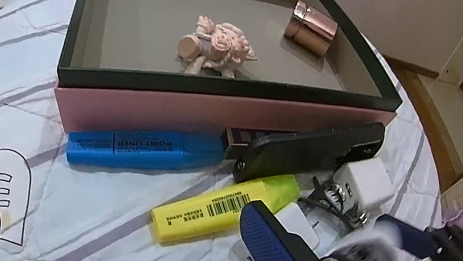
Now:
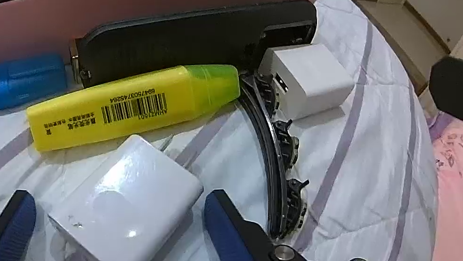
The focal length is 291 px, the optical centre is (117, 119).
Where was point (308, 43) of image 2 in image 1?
[372, 156]
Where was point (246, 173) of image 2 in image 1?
[317, 246]
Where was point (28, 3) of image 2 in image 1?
[216, 99]
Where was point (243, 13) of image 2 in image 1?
[344, 137]
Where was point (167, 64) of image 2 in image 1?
[291, 165]
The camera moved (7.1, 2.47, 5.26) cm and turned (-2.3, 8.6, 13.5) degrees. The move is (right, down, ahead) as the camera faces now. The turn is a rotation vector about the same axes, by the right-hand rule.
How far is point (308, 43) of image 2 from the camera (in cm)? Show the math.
Same point in image 1: (372, 156)
Lens distortion: too large to triangulate
Depth by eye: about 15.2 cm
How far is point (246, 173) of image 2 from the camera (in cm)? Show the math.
Same point in image 1: (317, 246)
Lens distortion: too large to triangulate
Depth by eye: about 12.2 cm
